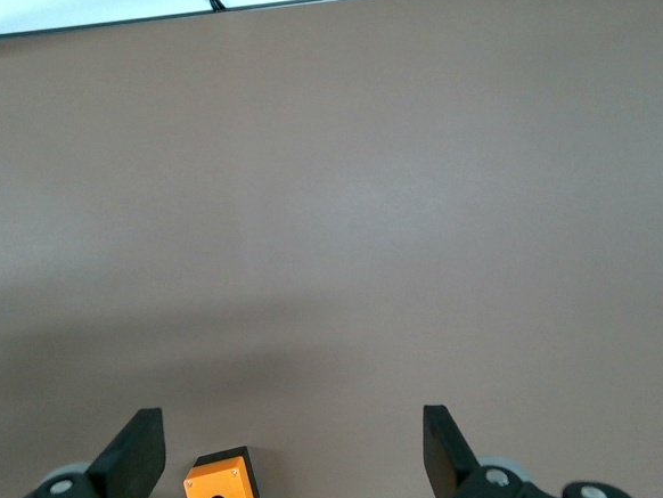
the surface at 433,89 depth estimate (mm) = 603
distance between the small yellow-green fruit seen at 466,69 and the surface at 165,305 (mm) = not found
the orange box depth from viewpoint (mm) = 548
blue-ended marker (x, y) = no blue-ended marker in view
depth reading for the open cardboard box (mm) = not visible
